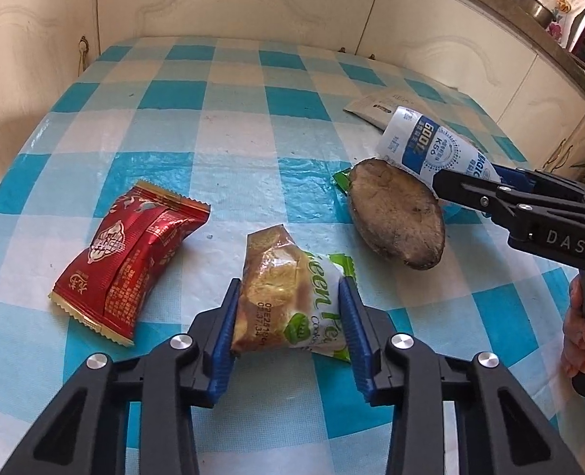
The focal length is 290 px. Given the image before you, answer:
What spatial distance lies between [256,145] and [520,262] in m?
0.236

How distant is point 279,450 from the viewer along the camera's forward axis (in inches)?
3.77

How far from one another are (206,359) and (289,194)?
4.79 inches

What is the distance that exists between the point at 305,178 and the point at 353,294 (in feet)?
0.335

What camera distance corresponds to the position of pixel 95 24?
268 mm

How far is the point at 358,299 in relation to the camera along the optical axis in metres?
0.106

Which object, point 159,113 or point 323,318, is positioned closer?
point 323,318

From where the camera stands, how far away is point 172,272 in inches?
5.19

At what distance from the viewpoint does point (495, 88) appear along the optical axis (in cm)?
45.0

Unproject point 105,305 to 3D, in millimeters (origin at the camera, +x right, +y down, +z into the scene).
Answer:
(-77, 30, 101)

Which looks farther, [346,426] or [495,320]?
[495,320]

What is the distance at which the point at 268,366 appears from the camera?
117mm

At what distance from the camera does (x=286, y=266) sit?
4.36 inches

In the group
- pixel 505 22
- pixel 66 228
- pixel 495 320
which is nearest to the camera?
pixel 66 228

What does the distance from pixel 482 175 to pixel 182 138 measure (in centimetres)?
20.5

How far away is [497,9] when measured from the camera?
286 mm

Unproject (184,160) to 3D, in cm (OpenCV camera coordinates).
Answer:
(-7.0, -4.9, 17.7)
